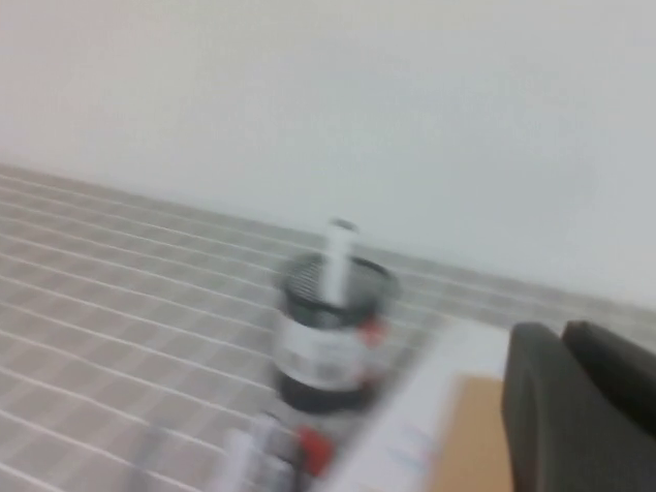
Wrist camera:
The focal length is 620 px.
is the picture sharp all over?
no, most of it is blurry.
please estimate depth for the pen at [337, 259]
(Unit: cm) Number only.
46.2
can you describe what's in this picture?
a blurry view of a striped grey surface with a dark cup holding a white stick-like object, some pen-like items, a white sheet with a tan patch, and dark gripper fingers at the right edge.
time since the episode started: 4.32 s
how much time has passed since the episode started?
4.32 s
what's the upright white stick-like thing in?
the dark round cup
The holder at [331, 333] is how far from the camera? (Unit: cm) Number only.
42.7
